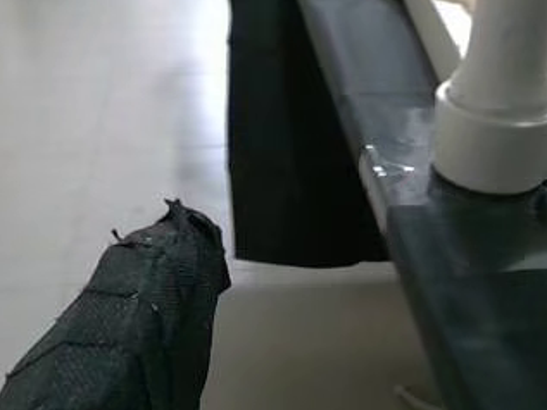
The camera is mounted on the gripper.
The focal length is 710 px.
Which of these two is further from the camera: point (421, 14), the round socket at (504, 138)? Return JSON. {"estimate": "point (421, 14)"}
